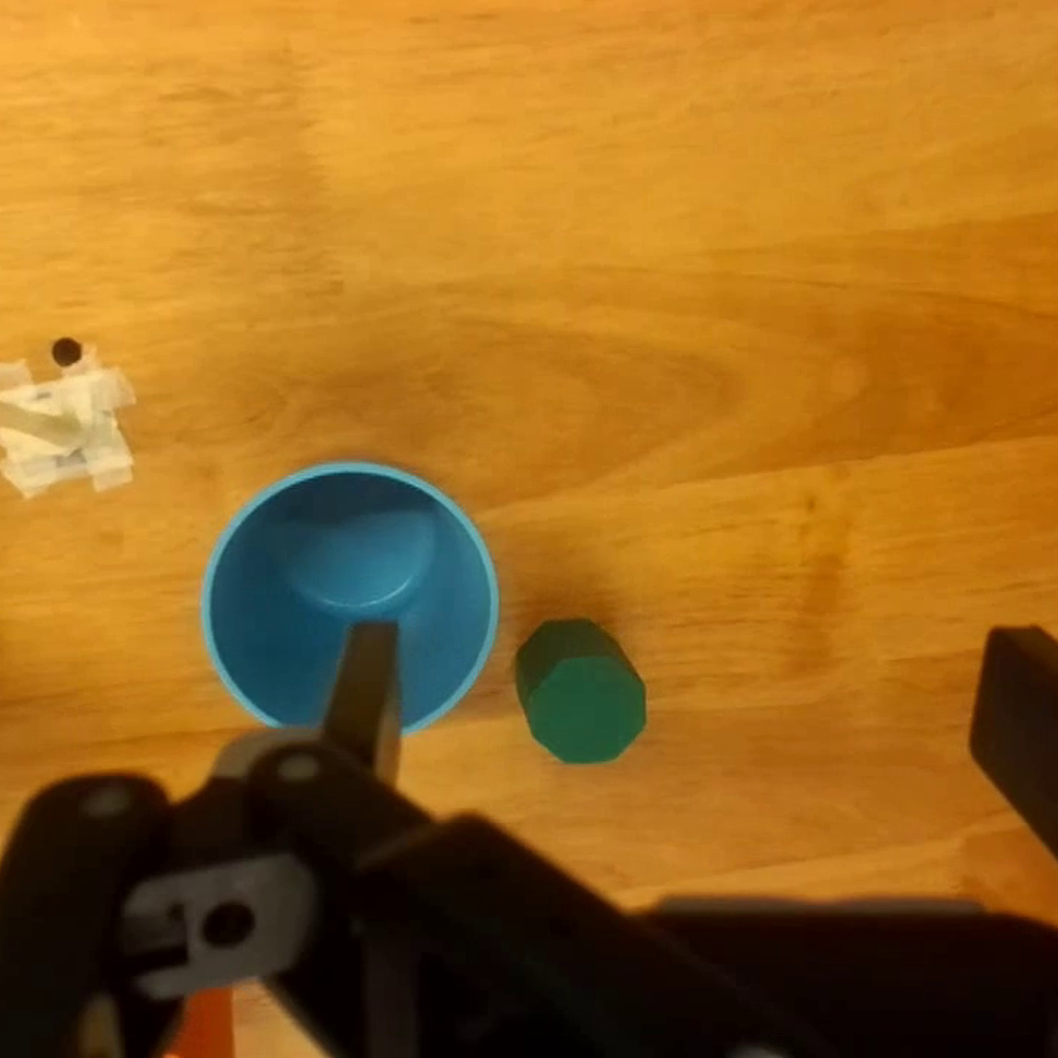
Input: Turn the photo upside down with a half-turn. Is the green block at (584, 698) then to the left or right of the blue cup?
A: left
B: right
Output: A
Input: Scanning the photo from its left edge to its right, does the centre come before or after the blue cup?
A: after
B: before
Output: A
